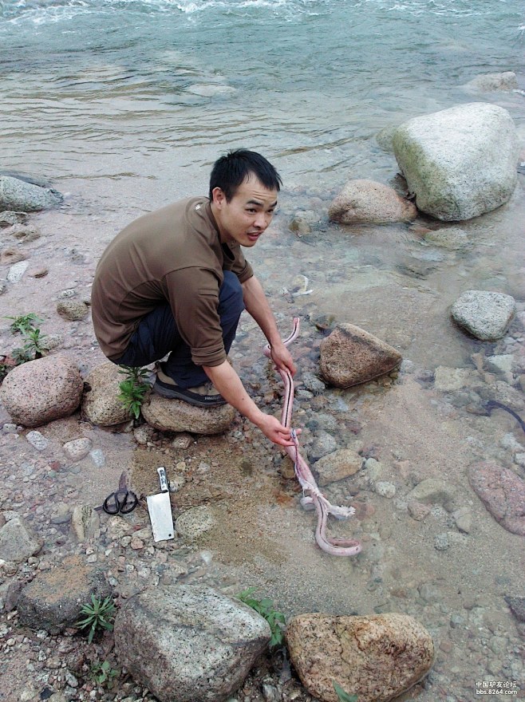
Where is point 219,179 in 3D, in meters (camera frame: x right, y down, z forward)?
(-0.19, -0.78, 2.46)

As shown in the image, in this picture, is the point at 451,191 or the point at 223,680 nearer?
the point at 223,680

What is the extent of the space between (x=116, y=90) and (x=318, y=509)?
875 cm

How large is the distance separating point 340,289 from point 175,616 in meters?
3.02

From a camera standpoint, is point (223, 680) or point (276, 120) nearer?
point (223, 680)

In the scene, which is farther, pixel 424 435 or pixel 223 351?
pixel 424 435

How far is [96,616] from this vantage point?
88.0 inches

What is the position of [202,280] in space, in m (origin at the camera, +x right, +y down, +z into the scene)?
(-0.26, -0.31, 2.38)

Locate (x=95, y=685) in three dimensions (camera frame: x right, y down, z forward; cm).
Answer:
(-64, 129, 210)

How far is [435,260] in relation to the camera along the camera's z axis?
486 cm

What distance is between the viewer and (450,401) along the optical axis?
3.46 m

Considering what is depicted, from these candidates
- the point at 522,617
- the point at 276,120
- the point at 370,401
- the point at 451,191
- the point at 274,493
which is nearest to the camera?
the point at 522,617

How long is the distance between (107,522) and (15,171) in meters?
5.32

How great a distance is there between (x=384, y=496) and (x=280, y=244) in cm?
285

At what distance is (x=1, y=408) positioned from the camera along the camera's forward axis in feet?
10.8

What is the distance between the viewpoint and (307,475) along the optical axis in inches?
116

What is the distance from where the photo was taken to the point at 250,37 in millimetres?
11844

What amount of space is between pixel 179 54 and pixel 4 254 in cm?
802

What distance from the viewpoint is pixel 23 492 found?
2.85 metres

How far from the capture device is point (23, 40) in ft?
38.9

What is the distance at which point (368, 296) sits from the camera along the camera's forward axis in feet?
14.5

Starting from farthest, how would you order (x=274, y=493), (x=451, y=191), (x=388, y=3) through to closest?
1. (x=388, y=3)
2. (x=451, y=191)
3. (x=274, y=493)

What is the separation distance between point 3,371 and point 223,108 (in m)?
6.50
